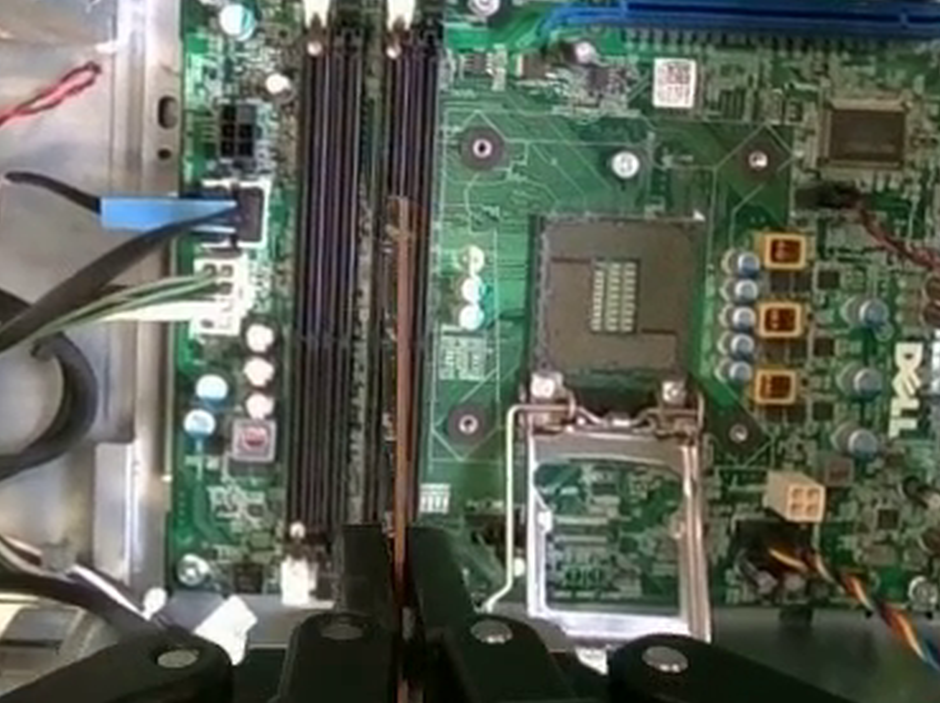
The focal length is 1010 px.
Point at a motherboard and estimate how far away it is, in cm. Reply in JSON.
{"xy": [653, 215], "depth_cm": 27.3}
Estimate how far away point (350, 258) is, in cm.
26.7
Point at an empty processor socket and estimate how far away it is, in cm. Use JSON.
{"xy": [610, 291], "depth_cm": 27.3}
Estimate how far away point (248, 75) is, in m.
0.267
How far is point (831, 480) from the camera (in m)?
0.275
